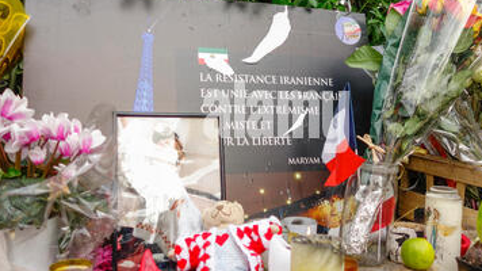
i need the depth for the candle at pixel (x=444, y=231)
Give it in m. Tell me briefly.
The candle at pixel (x=444, y=231) is at a depth of 1.163m.

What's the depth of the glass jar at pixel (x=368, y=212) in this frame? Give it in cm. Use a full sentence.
The glass jar at pixel (x=368, y=212) has a depth from the camera of 122.4cm.

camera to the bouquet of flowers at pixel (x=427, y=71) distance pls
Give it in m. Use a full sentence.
From the viewpoint of this photo, the bouquet of flowers at pixel (x=427, y=71) is 1.218m away.

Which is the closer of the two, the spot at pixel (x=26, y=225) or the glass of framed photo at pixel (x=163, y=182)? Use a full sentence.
Checking the spot at pixel (x=26, y=225) against the glass of framed photo at pixel (x=163, y=182), the one with less depth is the spot at pixel (x=26, y=225).

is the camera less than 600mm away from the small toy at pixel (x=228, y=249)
Nope.

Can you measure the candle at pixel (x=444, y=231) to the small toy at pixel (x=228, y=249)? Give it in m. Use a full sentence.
The distance separating the candle at pixel (x=444, y=231) and the small toy at pixel (x=228, y=249) is roughly 0.365m.

